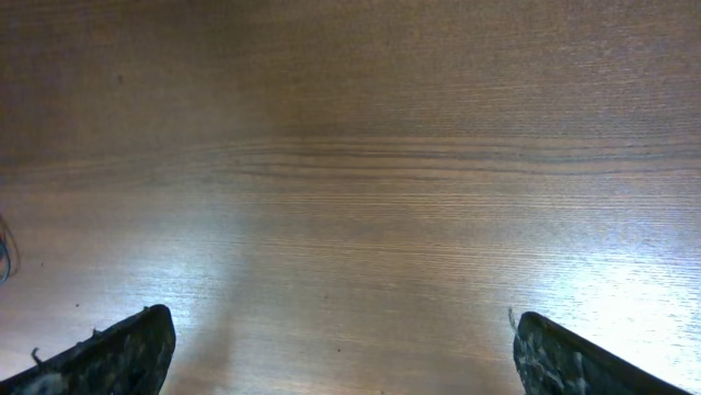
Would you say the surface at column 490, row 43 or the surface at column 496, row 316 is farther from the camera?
The surface at column 496, row 316

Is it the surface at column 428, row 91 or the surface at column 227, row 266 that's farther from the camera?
The surface at column 227, row 266

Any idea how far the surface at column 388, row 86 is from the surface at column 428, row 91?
34 mm

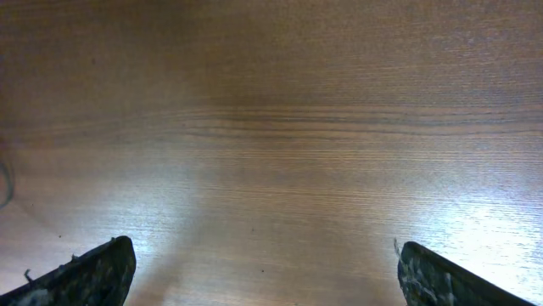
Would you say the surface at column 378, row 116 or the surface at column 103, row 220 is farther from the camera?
The surface at column 103, row 220

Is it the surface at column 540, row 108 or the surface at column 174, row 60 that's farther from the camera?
The surface at column 174, row 60

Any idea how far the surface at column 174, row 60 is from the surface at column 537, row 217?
426 mm

